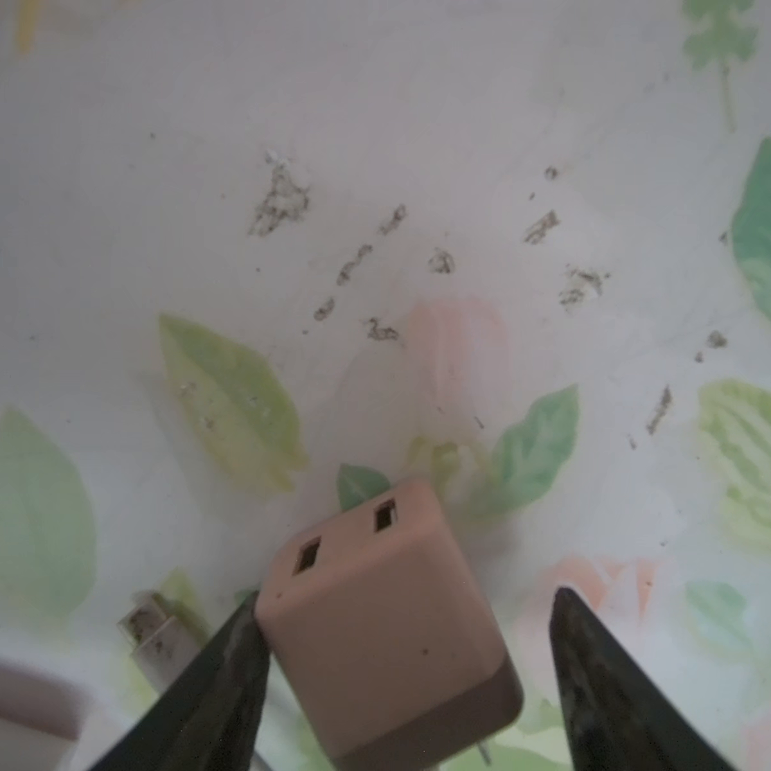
Which direction would be a mistaken instruction for sliding from the metal USB plug over to the pink-brown plug adapter in this image, left or right?
left

If this photo were flipped top-to-bottom, on which side of centre would the metal USB plug be: right or left?
left

